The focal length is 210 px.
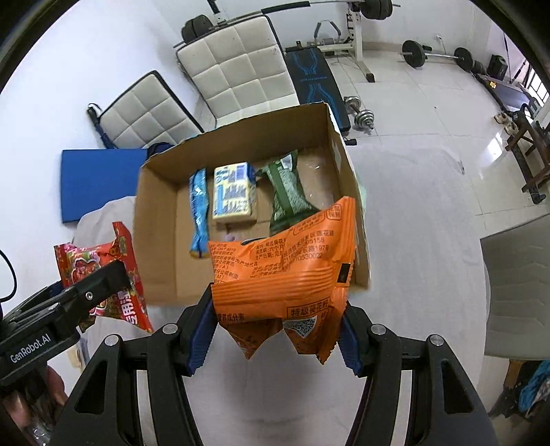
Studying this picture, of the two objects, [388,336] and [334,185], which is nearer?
[388,336]

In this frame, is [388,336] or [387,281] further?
[387,281]

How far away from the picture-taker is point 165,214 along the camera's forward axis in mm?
383

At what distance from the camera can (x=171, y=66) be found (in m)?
1.143

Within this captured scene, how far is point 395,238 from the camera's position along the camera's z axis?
11.61 inches

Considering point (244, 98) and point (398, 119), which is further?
point (398, 119)

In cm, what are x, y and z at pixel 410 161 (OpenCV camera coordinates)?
(25.3, -13.0, 31.5)

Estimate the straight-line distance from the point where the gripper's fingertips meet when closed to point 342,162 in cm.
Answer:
20.5

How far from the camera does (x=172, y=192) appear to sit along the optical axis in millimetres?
408

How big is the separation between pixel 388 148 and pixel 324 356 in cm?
37.5

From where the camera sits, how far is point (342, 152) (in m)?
0.244

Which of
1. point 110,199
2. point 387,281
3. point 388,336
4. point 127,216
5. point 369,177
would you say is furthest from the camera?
point 110,199

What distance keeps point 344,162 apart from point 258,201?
0.562 ft

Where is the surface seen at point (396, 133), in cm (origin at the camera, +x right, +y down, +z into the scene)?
(78.3, -62.4, 107.6)

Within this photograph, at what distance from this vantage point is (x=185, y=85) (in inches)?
53.93

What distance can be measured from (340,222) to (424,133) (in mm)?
1495

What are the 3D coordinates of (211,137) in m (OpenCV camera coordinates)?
(-0.098, -0.153, 0.308)

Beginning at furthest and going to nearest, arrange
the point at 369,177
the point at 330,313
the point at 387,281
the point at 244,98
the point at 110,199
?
the point at 244,98, the point at 110,199, the point at 369,177, the point at 387,281, the point at 330,313

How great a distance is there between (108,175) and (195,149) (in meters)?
0.651

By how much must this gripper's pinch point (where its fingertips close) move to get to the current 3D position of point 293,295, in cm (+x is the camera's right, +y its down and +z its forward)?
(0.7, -1.1, -4.7)

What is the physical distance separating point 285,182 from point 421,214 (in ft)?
0.765

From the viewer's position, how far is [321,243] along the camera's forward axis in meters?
0.085

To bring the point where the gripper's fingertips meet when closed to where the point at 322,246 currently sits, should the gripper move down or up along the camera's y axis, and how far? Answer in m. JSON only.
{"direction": "up", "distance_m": 0.030}

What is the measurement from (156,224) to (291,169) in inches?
10.37

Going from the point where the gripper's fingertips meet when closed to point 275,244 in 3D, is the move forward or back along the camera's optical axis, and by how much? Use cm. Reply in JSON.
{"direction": "back", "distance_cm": 2.6}

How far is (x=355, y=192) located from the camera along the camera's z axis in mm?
227

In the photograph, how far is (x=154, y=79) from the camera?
0.592 meters
